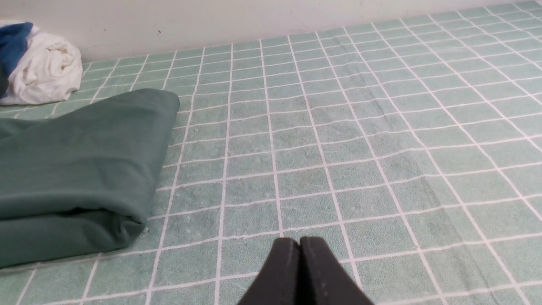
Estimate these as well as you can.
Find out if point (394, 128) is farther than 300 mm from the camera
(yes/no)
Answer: yes
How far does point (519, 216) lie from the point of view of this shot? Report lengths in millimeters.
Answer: Along the camera's viewing axis, point (519, 216) is 316 mm out.
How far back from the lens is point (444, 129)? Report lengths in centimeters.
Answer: Point (444, 129) is at a depth of 42.9 cm.
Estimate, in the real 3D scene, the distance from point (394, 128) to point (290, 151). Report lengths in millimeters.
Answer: Point (394, 128) and point (290, 151) are 111 mm apart.
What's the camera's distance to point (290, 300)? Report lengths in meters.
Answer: Point (290, 300) lies at roughly 0.083 m from the camera.
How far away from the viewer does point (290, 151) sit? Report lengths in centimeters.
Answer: In this image, the depth of point (290, 151) is roughly 43.2 cm.
